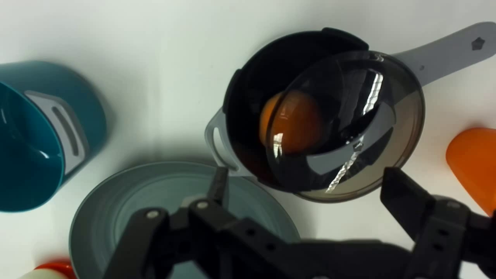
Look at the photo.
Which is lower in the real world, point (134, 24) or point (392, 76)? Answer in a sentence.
Point (134, 24) is lower.

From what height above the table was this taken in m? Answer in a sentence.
It's 0.265 m up.

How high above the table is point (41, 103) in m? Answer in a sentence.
Its height is 0.075 m.

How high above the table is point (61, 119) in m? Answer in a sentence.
It's 0.072 m up.

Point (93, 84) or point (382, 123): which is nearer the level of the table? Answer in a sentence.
It's point (93, 84).

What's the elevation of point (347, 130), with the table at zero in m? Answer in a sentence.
It's 0.085 m up.

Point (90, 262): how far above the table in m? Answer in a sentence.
It's 0.023 m up.

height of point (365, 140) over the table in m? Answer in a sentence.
It's 0.086 m up.

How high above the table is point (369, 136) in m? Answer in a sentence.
It's 0.086 m up.

